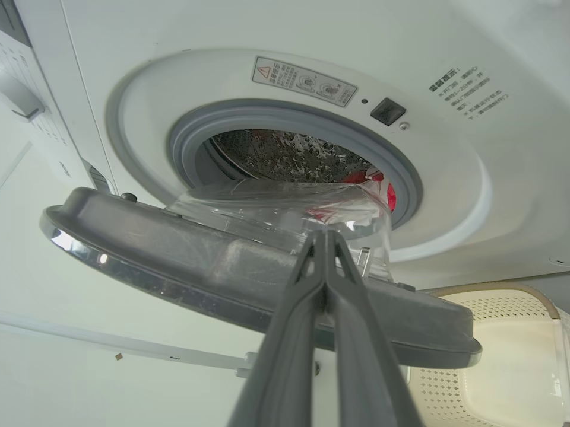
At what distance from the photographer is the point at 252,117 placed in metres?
0.245

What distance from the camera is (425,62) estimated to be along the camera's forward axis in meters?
0.139

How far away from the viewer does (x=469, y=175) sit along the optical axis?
0.695ft

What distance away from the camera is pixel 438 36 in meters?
0.127

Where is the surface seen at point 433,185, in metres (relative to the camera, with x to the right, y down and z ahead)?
(0.126, -0.023, 0.239)

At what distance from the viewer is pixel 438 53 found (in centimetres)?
13.4

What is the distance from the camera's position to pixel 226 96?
234 millimetres

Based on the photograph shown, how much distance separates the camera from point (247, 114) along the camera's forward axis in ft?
0.802

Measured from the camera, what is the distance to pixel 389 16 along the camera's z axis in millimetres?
125

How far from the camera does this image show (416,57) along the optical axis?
0.138 m
